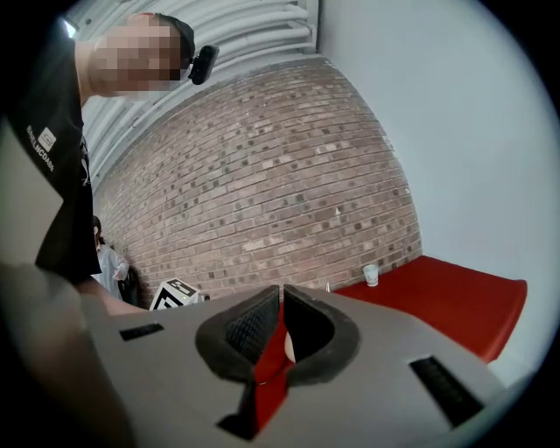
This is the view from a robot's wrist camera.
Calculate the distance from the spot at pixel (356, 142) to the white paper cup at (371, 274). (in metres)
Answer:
About 0.738m
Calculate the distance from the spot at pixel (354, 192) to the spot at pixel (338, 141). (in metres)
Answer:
About 0.323m
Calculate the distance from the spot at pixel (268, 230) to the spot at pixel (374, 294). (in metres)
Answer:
About 0.598m
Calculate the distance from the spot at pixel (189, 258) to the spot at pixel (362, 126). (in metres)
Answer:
About 1.396m
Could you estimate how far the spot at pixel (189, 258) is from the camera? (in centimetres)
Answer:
About 73.7cm
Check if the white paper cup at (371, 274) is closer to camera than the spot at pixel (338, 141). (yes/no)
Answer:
Yes
